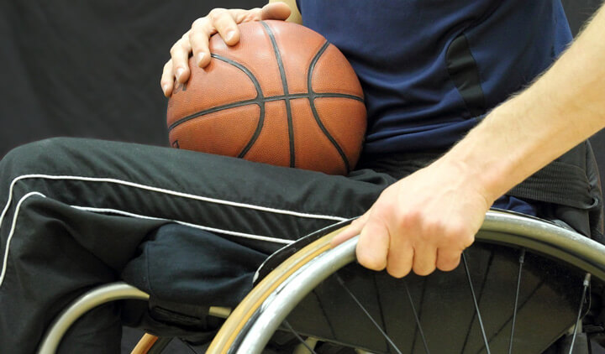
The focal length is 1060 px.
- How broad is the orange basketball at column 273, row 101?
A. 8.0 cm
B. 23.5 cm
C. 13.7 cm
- B
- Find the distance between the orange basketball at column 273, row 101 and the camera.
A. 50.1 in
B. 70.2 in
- A
